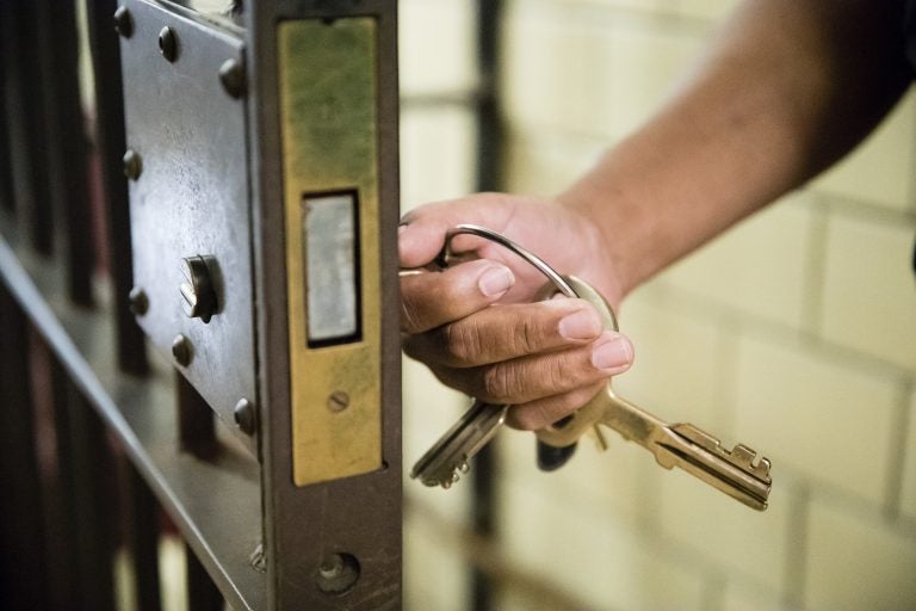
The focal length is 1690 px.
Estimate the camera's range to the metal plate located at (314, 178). 21.6 in
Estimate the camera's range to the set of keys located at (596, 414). 28.4 in
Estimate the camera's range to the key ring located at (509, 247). 26.9 in
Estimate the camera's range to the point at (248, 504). 28.2 in
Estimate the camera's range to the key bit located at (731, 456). 25.5 in
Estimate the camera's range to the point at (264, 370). 22.1 in
